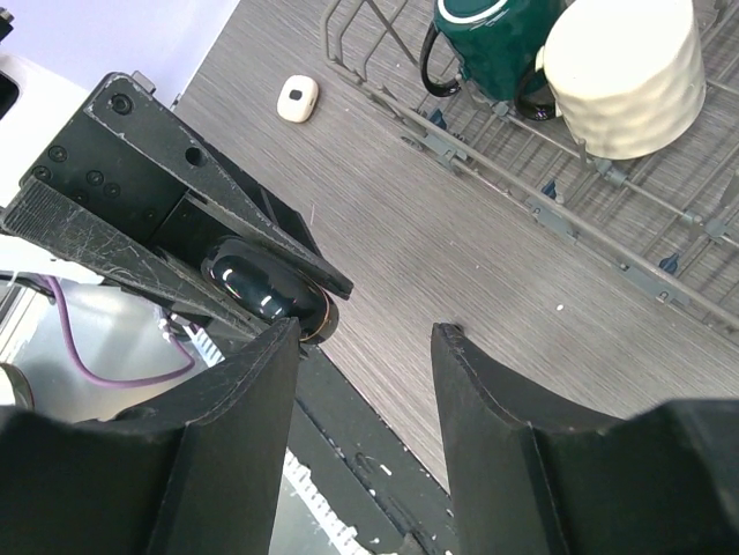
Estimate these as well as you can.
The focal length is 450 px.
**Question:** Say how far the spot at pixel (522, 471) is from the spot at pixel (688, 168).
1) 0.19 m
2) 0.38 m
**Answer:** 2)

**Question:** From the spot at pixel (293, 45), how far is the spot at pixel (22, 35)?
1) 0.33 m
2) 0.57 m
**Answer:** 1)

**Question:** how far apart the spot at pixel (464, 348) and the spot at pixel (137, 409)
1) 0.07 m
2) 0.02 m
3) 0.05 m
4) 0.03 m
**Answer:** 1)

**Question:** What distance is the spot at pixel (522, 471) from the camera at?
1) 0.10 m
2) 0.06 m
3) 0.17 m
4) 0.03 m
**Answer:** 2)

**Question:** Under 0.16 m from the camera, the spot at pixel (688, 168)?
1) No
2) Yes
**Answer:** 1)

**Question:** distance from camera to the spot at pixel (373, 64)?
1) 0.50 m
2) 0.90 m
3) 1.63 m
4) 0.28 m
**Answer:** 1)

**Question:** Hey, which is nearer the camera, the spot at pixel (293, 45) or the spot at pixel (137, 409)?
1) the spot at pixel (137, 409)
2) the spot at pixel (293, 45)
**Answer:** 1)

